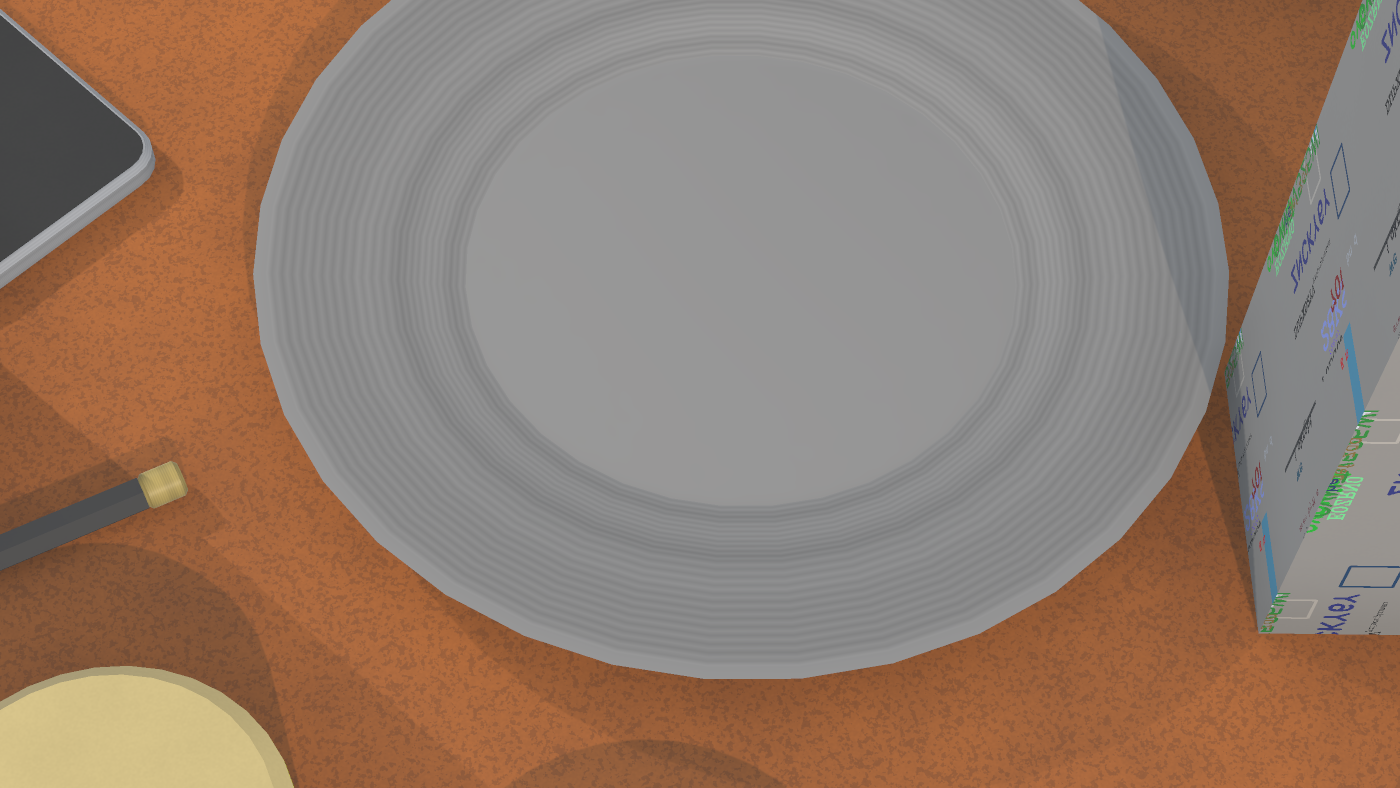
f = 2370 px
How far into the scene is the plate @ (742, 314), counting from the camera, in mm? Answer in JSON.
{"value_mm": 608}
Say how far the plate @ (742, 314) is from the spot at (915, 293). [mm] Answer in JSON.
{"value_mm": 45}
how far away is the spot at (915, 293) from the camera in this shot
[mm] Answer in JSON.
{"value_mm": 613}
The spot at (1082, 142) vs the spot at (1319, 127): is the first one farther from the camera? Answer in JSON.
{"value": true}
